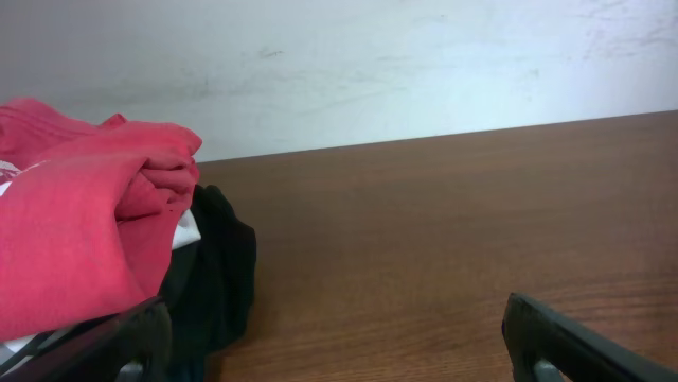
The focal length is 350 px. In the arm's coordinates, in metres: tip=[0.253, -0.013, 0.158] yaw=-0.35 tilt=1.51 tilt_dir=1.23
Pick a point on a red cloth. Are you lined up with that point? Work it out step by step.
Red cloth: pixel (92, 205)
Going straight down, the gripper lands: below the picture
Gap right in the picture ~ -0.128 m
Gap up in the picture ~ 0.081 m
Picture right, in the arm's axes = (cos(yaw), sin(yaw)) = (cos(-0.35), sin(-0.35)) = (0.939, -0.343)
Picture up, in the arm's axes = (-sin(yaw), cos(yaw)) = (0.343, 0.939)
Move = gap right * picture right + gap up * picture up = -0.128 * (0.939, -0.343) + 0.081 * (0.343, 0.939) = (-0.092, 0.120) m
Goal = tip + move = (0.253, -0.013) + (-0.092, 0.120) = (0.161, 0.107) m
Length of the move = sqrt((-0.092)**2 + 0.120**2) = 0.151 m
Lined up (within 0.02 m)? 0.151 >= 0.02, so no
